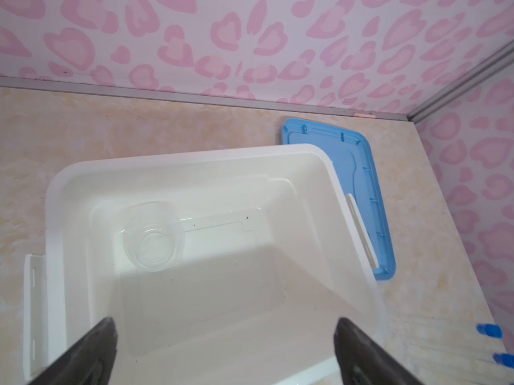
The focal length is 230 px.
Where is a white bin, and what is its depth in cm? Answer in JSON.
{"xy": [226, 322], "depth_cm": 36.7}
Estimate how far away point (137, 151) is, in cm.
41.7
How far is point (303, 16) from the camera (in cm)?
39.4
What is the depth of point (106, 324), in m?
0.088
